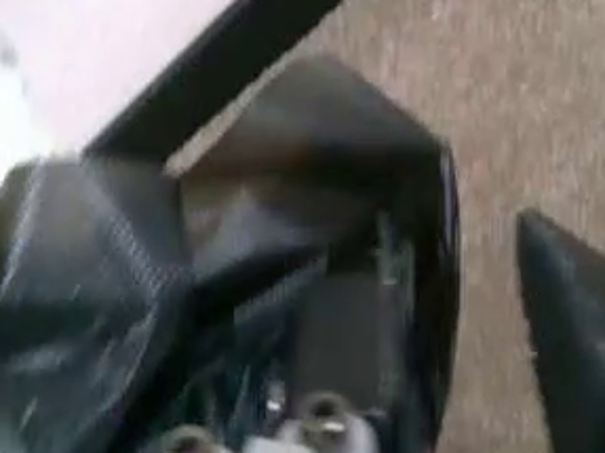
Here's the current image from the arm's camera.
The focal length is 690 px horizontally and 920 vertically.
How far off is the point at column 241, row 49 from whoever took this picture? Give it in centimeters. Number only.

54.5

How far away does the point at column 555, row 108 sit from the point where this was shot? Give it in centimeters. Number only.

38.0

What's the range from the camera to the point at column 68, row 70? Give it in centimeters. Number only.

54.5

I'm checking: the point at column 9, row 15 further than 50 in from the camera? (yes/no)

No

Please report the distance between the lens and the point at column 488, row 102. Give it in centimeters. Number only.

41.3

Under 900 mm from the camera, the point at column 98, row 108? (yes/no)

Yes

